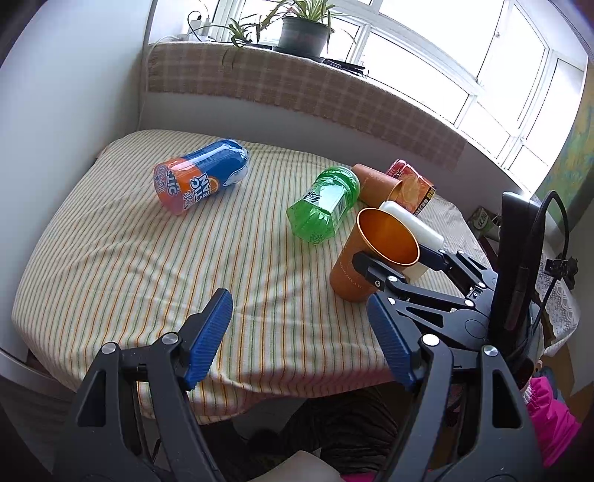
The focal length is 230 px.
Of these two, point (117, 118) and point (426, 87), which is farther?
point (426, 87)

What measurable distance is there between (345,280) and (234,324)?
0.11 m

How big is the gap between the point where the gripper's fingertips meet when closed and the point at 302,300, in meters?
0.09

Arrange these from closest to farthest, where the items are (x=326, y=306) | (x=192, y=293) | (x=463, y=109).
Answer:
(x=192, y=293) → (x=326, y=306) → (x=463, y=109)

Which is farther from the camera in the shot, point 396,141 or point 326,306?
point 396,141

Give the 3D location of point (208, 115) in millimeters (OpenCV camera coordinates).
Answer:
(-213, -286, 464)

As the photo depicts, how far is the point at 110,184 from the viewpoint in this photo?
0.24 m

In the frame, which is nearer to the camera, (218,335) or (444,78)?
(218,335)

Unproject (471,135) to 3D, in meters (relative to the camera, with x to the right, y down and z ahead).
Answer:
(1.314, -0.756, 1.238)

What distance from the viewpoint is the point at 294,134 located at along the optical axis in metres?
0.52

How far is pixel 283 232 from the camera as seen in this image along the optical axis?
0.914ft

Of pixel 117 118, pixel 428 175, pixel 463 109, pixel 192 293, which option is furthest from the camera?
pixel 463 109

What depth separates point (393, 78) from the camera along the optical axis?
3.351ft

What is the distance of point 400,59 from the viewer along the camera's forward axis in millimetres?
920

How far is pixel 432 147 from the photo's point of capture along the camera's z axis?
546 mm

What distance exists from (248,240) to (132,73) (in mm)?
496

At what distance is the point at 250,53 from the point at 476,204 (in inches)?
37.02

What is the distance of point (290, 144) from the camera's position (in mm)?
538

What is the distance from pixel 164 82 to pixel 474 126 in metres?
1.87

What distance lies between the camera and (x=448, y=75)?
91.5 centimetres

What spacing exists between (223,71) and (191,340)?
52.8 centimetres

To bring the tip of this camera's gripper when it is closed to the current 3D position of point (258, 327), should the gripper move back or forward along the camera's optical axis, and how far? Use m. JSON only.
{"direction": "forward", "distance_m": 0.055}

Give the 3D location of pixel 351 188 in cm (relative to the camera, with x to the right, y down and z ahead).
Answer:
(7.2, -6.3, 29.7)

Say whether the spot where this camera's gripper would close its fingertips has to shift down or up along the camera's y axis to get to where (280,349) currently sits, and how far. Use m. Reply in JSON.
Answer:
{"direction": "down", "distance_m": 0.062}

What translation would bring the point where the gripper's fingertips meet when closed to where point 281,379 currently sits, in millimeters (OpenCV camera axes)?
(-13, 86, 33)

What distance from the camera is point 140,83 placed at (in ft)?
1.19

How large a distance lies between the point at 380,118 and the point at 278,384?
579 mm
